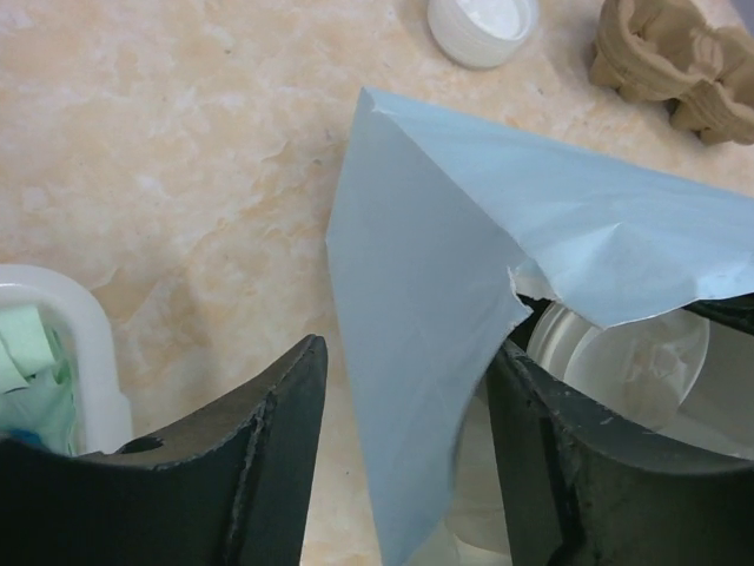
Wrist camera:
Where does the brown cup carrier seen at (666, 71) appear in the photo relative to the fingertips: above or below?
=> above
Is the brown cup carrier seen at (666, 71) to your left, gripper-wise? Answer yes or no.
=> no
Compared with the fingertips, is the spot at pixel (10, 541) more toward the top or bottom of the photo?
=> bottom
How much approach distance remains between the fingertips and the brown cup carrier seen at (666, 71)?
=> 0.361 m
